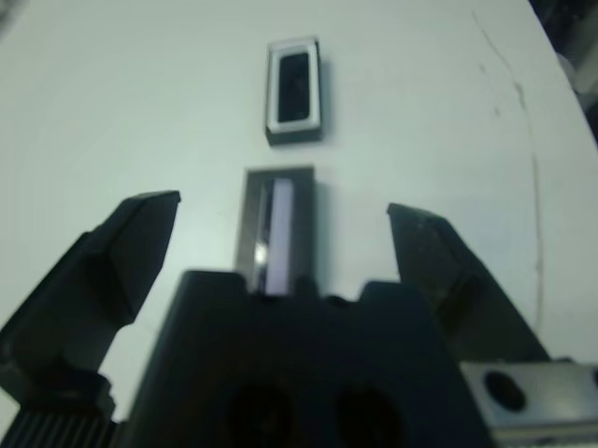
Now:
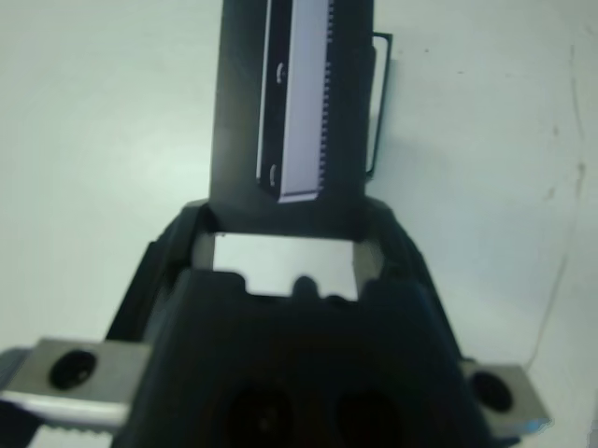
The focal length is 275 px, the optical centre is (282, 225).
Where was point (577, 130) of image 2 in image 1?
[502, 62]
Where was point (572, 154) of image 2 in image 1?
[504, 79]
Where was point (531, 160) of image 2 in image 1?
[466, 93]
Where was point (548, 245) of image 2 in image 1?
[512, 153]
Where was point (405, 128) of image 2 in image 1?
[347, 99]
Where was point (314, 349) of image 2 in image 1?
on the gripper
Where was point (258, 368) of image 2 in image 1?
on the gripper
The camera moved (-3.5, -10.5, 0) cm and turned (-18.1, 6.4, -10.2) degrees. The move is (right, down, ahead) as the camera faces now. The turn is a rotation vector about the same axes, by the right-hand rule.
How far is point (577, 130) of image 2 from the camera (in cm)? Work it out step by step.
In image 1: (502, 62)
Lens distortion: too large to triangulate
Depth by eye ≈ 20.9 cm
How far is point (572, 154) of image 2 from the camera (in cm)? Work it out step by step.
In image 1: (504, 79)
Lens distortion: too large to triangulate
Depth by eye ≈ 20.8 cm
